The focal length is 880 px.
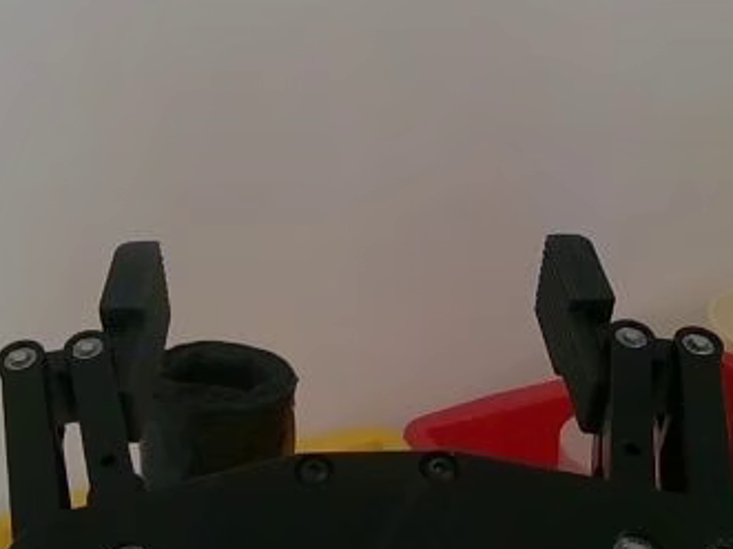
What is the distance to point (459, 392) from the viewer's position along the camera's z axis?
0.516 metres

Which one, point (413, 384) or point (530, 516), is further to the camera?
point (413, 384)

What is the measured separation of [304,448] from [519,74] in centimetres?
22.8

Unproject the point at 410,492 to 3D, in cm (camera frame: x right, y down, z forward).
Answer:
(0.6, 2.8, 11.5)

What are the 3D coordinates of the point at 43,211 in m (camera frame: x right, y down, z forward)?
(-0.148, -0.029, 0.393)

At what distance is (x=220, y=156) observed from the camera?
0.413 metres

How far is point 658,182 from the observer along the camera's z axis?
1.625 ft

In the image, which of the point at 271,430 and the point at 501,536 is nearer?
the point at 501,536

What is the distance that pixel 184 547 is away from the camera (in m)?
0.108

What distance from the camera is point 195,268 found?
0.431 m

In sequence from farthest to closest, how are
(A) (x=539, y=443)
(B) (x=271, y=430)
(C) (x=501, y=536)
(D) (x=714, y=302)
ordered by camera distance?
(D) (x=714, y=302) → (A) (x=539, y=443) → (B) (x=271, y=430) → (C) (x=501, y=536)

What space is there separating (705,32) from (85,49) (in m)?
0.320

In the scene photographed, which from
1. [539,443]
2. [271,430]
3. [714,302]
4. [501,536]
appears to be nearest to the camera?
[501,536]

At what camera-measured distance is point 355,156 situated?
43.5cm

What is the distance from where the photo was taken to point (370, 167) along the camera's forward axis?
1.445 feet

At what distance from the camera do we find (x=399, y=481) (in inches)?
4.60

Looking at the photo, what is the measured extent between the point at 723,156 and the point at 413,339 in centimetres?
20.6

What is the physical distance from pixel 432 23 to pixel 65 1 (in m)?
0.171

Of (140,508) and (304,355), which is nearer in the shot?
(140,508)

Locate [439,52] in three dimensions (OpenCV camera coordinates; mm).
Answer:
(36, -110, 423)

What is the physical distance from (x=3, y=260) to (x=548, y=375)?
0.316 metres

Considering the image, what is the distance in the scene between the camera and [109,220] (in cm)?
40.6

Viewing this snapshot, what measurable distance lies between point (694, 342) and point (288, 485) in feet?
0.250
